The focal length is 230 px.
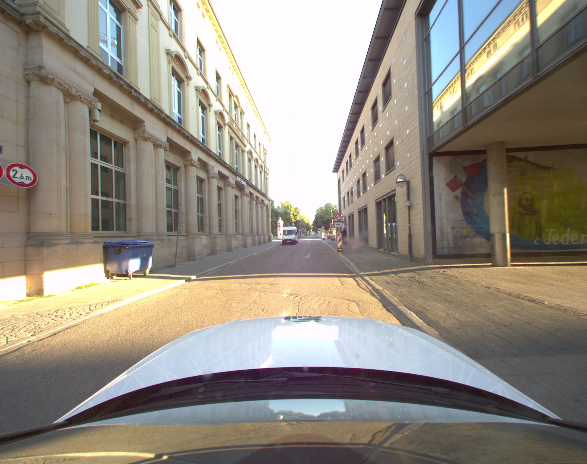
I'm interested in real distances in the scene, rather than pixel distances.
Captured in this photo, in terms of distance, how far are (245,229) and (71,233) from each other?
56.7 ft

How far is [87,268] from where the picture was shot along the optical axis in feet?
23.2

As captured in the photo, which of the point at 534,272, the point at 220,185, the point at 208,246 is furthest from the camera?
the point at 220,185

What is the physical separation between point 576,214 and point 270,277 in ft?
37.2

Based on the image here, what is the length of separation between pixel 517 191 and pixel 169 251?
1477 centimetres

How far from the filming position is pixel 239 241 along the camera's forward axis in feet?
74.0

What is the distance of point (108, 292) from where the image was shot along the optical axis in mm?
6422

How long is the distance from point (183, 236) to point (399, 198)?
39.0 ft

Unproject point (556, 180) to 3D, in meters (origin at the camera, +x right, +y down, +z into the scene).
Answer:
(9.67, -1.88, 7.98)

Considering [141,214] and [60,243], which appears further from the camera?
[141,214]

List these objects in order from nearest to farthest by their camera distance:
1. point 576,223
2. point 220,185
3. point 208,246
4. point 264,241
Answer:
point 576,223, point 208,246, point 220,185, point 264,241

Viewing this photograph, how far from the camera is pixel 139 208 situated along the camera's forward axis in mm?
9867

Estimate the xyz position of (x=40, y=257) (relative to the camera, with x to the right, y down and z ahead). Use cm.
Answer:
(-659, 66, 608)

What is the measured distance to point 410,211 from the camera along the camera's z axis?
957 centimetres

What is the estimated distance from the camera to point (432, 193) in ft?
27.5

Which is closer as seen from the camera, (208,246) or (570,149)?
(570,149)

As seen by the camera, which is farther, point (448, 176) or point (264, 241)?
point (264, 241)

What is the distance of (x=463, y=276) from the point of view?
6.22m

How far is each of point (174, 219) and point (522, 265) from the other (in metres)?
16.0

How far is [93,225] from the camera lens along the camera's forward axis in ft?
25.0

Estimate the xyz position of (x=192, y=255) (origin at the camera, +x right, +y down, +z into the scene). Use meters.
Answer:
(-5.89, 1.34, 13.42)

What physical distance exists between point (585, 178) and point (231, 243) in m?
19.8

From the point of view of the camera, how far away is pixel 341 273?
8470 mm
